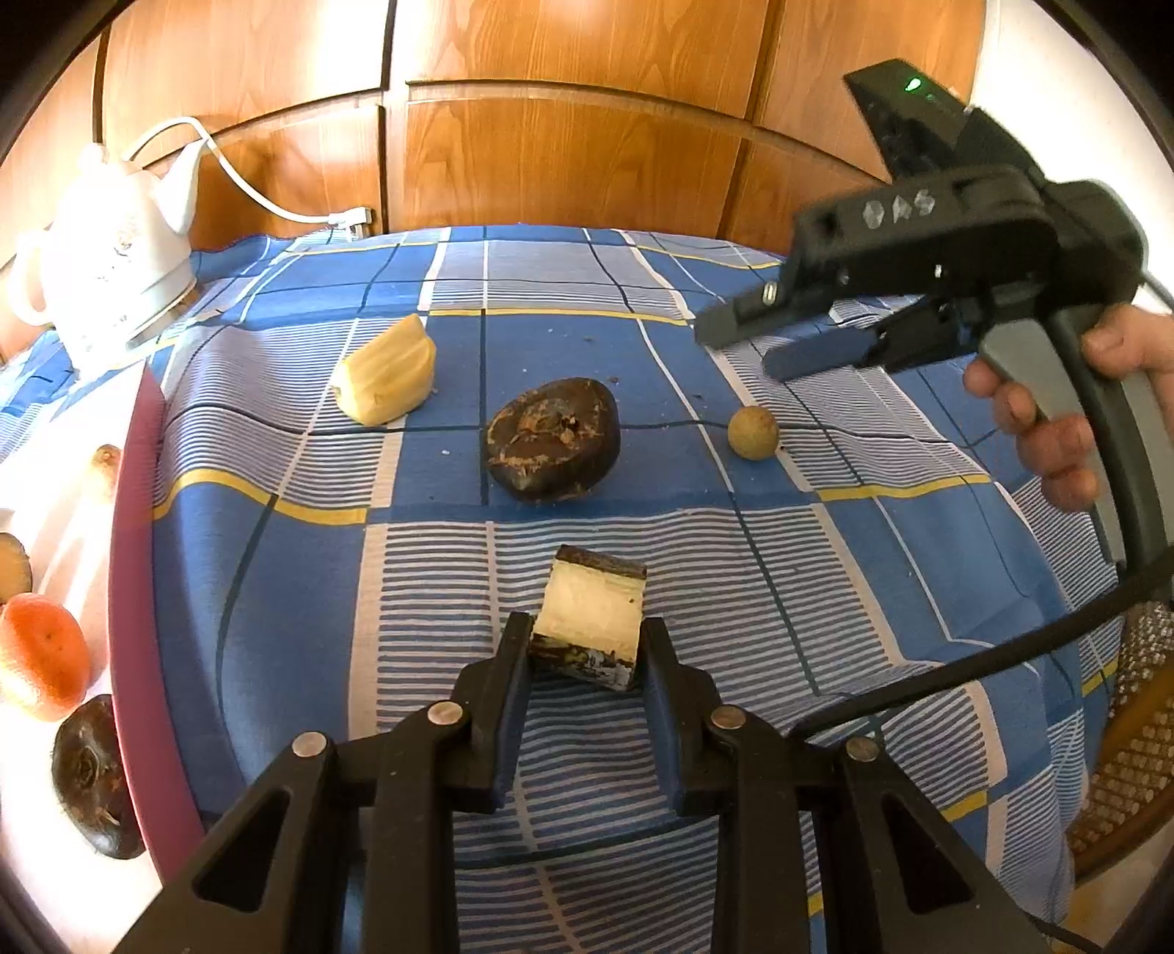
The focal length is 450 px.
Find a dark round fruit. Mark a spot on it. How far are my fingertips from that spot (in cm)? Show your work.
Where the fingertips would meet: at (582, 629), depth ≈ 13.1 cm
Dark round fruit: at (552, 442), depth ≈ 14.1 cm
Ahead = object depth − fingertip depth = 14.1 − 13.1 = 1.0 cm
Right of the fingertips ≈ -1.0 cm
Down from the fingertips ≈ -5.7 cm
Total distance = √(ahead² + right² + down²) = √(1.0² + (-1.0)² + (-5.7)²) = 5.9 cm
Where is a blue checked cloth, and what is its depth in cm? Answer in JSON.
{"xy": [336, 564], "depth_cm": 12.6}
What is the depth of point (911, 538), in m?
0.169
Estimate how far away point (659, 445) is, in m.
0.188
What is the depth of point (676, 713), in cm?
8.0
